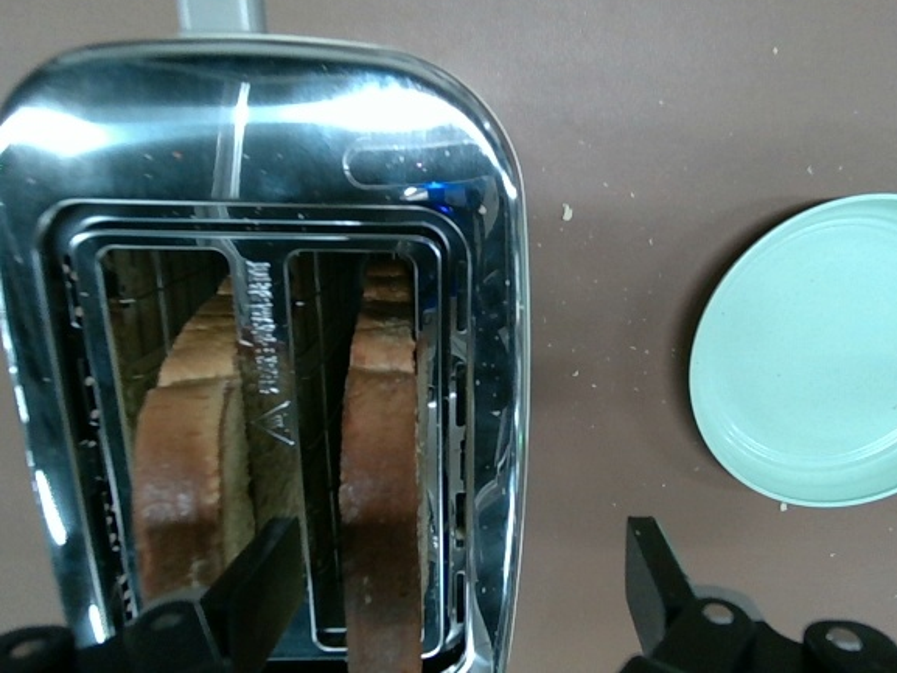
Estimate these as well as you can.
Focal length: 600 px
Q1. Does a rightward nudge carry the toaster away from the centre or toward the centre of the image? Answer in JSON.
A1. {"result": "toward the centre"}

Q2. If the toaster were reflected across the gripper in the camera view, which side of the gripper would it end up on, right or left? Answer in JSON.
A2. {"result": "right"}

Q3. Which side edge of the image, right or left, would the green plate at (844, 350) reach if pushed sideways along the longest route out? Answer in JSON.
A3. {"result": "left"}

